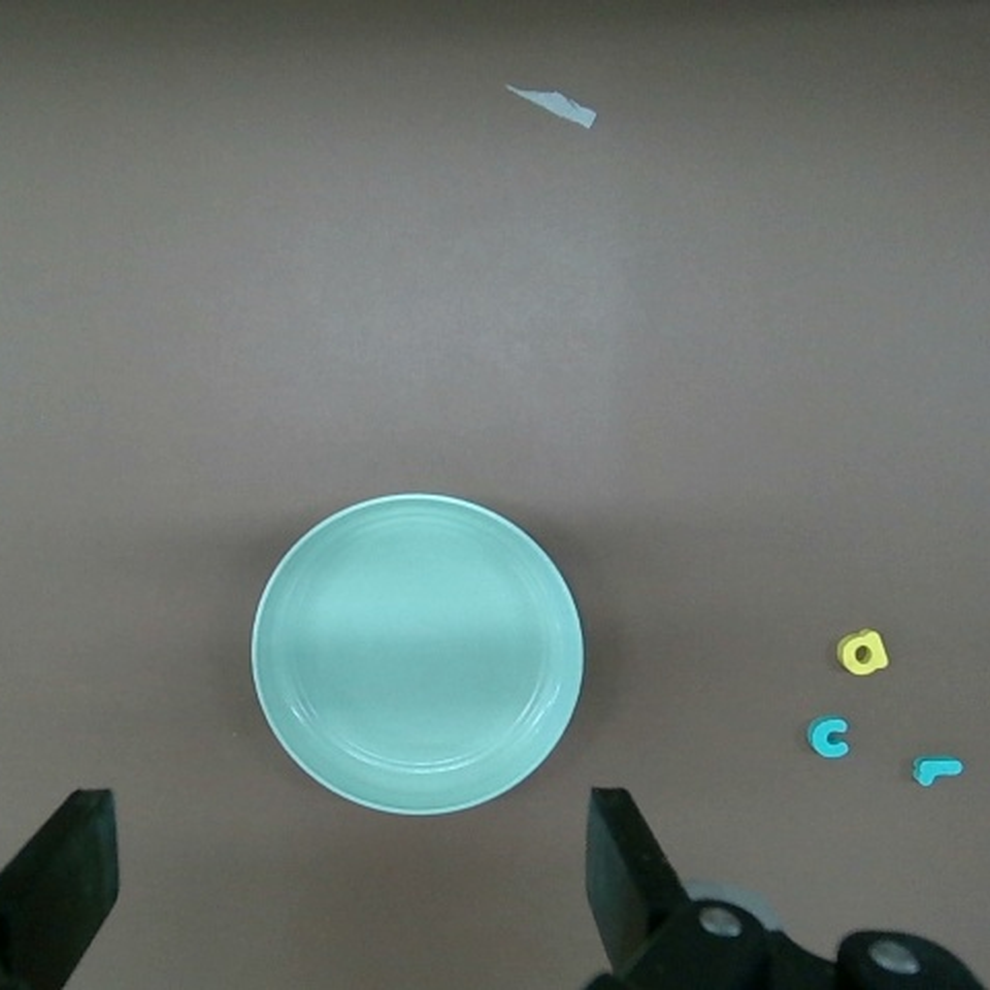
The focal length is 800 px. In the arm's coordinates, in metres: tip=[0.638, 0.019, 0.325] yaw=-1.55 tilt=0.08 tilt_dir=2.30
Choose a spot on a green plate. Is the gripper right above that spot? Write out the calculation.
Green plate: at (417, 652)
Where the gripper would land: (420, 530)
Error right in the picture ≈ -0.004 m
Error up in the picture ≈ -0.078 m
Picture right, in the arm's axes = (cos(yaw), sin(yaw)) = (cos(-1.55), sin(-1.55)) = (0.021, -1.000)
Picture up, in the arm's axes = (-sin(yaw), cos(yaw)) = (1.000, 0.021)
Move = error right * picture right + error up * picture up = -0.004 * (0.021, -1.000) + (-0.078) * (1.000, 0.021) = (-0.078, 0.002) m
New position = tip + move = (0.638, 0.019) + (-0.078, 0.002) = (0.560, 0.021) m
Distance to move = sqrt((-0.078)^2 + 0.002^2) = 0.078 m
Lined up (within 0.02 m)? 0.078 >= 0.02, so no
